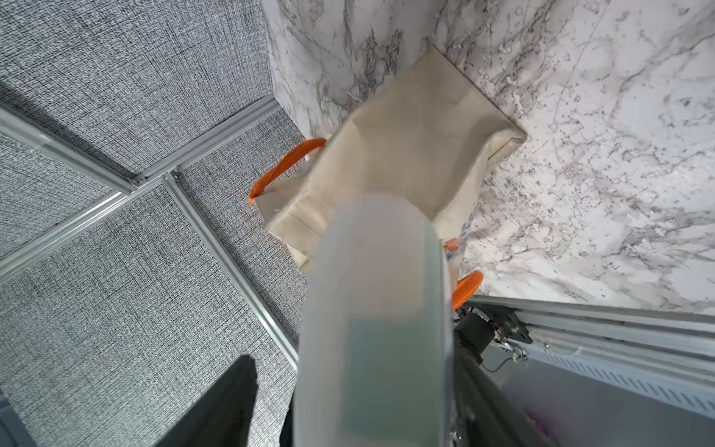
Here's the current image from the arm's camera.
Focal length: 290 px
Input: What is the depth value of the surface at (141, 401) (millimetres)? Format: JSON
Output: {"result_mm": 779}
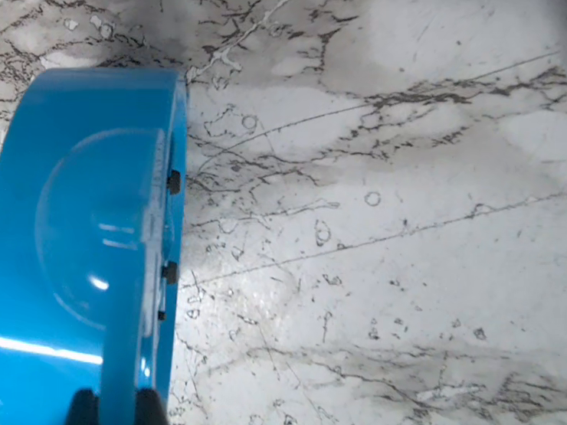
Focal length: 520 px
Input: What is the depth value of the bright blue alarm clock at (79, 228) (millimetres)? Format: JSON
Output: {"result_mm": 91}
